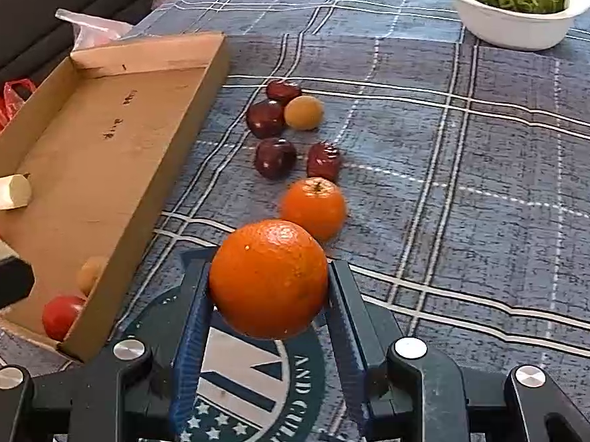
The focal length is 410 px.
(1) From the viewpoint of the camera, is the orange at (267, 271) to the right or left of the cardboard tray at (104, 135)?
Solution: right
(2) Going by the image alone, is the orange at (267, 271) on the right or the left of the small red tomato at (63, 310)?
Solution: right
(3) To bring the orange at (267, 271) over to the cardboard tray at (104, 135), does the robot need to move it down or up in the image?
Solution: up
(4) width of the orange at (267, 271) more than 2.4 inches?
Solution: Nope.
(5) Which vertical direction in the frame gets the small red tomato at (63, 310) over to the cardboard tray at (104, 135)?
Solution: up
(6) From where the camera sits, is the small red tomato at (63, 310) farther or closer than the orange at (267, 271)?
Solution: farther
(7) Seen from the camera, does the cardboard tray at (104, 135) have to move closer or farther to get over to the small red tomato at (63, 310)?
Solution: closer
